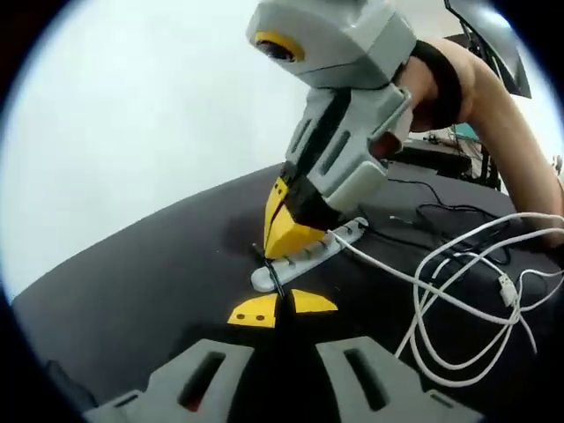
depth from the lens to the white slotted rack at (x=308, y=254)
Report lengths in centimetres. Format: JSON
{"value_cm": 14.5}

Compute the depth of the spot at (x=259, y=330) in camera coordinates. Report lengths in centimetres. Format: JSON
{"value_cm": 6.6}

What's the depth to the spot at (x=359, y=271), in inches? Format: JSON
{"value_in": 5.1}

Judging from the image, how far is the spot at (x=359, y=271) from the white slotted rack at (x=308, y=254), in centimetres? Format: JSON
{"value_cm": 4.2}

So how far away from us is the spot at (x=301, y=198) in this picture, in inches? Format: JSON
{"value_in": 4.0}

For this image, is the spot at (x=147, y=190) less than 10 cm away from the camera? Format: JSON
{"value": false}

